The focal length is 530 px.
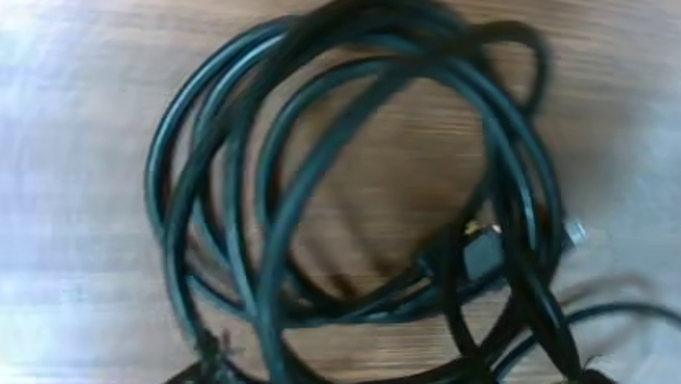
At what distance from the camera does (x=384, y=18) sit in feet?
0.570

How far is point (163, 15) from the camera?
175 millimetres

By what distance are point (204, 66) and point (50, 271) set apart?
3.54 inches

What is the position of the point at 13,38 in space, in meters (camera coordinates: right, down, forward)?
(-0.098, -0.046, 0.173)

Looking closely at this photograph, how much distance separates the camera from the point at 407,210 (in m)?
0.203

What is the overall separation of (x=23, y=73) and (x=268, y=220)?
87mm

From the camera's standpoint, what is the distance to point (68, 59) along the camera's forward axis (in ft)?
0.579

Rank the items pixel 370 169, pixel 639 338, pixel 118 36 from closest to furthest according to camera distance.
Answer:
pixel 118 36
pixel 370 169
pixel 639 338

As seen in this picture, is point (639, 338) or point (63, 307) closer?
point (63, 307)

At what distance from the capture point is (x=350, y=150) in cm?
19.4

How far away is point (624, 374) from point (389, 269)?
13.4 centimetres

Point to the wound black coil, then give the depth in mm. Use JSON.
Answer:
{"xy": [517, 220], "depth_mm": 199}

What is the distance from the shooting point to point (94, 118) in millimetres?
182

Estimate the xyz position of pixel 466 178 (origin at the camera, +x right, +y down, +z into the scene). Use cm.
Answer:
(4.9, -0.5, 20.1)

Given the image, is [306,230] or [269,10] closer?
[269,10]

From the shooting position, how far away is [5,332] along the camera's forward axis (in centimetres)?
20.0

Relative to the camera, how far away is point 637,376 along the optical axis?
0.241 m

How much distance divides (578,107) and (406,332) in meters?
0.114
